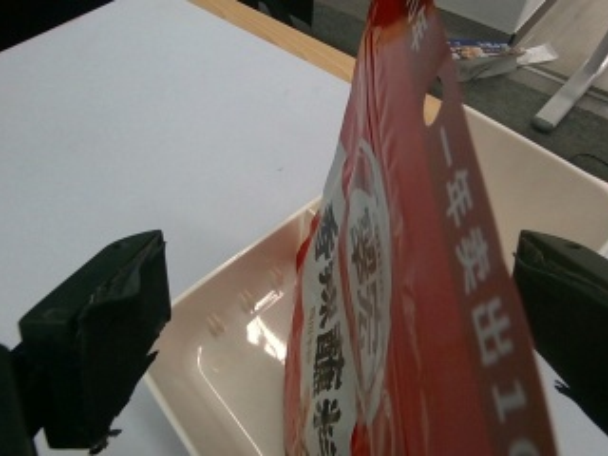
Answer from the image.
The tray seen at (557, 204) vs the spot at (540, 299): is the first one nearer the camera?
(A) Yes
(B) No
B
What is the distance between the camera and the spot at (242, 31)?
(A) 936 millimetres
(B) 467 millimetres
B
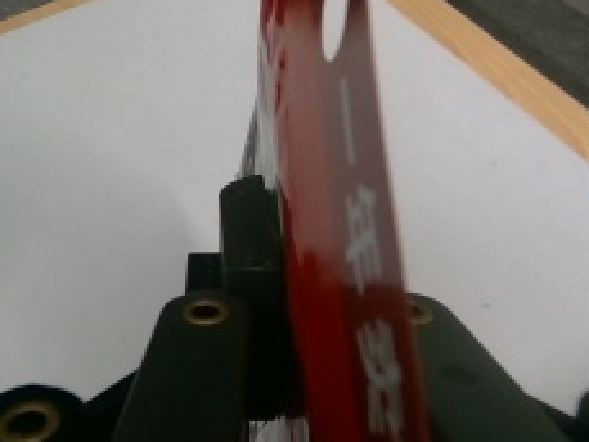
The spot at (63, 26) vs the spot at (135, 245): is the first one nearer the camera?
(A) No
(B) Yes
A
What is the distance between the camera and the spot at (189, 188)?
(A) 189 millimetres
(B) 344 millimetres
B
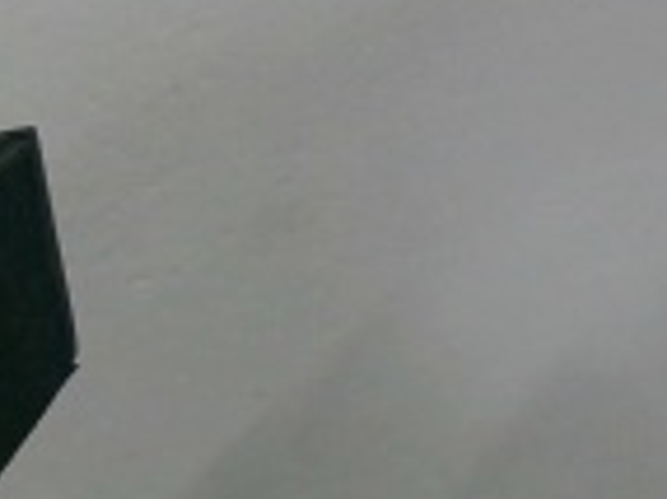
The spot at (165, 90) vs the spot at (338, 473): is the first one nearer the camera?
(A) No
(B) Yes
A
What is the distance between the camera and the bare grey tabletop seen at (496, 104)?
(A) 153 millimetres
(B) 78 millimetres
A
